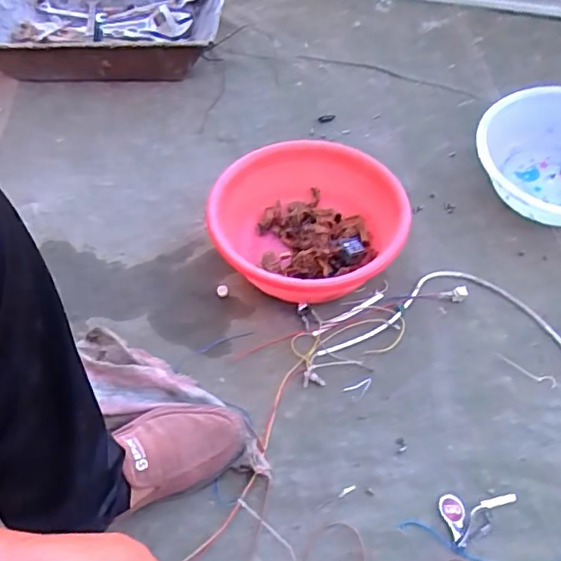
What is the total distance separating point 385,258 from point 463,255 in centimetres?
16.0

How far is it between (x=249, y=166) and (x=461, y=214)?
12.35 inches

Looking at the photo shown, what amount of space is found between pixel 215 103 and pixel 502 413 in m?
0.69

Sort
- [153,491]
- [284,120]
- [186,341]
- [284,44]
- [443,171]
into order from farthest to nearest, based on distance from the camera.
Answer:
[284,44] → [284,120] → [443,171] → [186,341] → [153,491]

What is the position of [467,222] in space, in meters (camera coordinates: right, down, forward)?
(0.269, -0.083, 0.811)

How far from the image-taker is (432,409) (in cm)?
66.8

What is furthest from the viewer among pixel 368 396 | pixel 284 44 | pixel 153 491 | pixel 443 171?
pixel 284 44

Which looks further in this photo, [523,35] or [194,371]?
[523,35]

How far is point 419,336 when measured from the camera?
0.72 metres

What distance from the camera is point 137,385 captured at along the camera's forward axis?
2.239ft

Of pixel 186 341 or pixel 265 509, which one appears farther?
pixel 186 341

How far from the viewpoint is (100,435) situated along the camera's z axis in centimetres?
52.9

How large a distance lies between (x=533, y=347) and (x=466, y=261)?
14.4cm

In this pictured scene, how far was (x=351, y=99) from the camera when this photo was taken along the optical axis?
0.95 metres

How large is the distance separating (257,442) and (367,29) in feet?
2.58

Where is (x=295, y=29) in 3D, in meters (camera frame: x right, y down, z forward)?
(0.028, -0.478, 1.075)

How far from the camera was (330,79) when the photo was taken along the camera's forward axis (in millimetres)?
980

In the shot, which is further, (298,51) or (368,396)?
(298,51)

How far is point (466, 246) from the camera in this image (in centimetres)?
79.1

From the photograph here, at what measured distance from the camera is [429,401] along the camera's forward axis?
2.215 ft

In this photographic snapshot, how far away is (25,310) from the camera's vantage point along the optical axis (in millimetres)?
409

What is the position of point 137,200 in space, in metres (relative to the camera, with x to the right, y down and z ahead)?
(-0.227, -0.127, 0.896)

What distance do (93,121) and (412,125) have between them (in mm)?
555
